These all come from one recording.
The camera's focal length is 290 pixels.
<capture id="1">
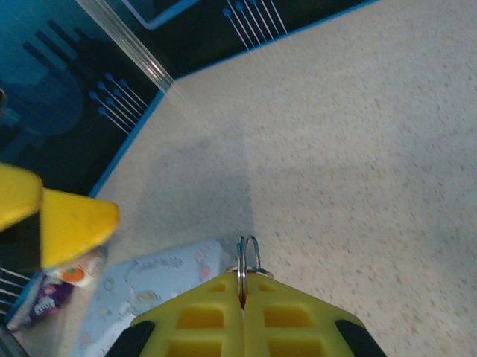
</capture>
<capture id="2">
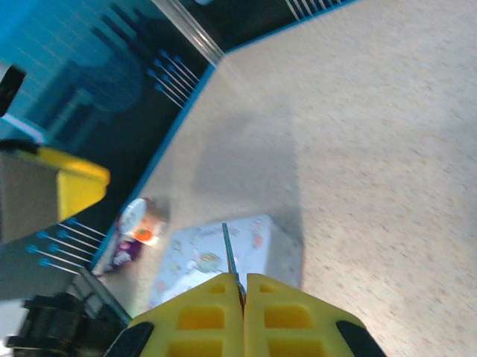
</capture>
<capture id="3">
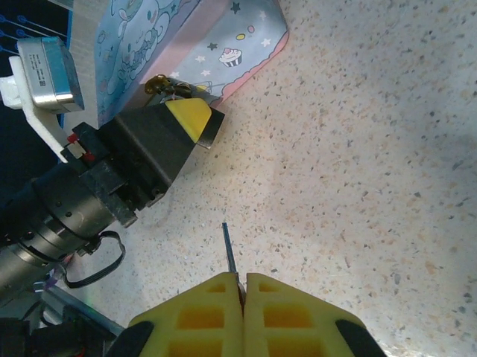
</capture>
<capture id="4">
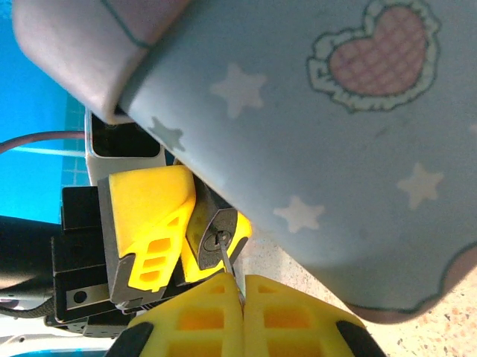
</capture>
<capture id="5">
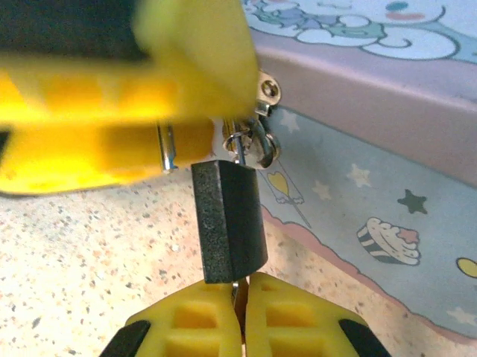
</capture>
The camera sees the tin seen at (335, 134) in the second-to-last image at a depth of 5 cm.
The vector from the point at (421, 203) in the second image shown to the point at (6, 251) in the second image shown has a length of 79 cm.
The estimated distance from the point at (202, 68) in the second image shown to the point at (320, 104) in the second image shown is 57 cm.
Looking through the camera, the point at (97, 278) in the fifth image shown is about 15 cm away.
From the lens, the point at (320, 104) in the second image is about 47 cm away.
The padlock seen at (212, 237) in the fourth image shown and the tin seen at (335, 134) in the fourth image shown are 7 cm apart.
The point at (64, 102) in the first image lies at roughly 71 cm from the camera.
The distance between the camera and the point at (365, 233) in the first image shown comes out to 27 cm.
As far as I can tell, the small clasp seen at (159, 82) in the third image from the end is 21 cm from the camera.
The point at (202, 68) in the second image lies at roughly 93 cm from the camera.
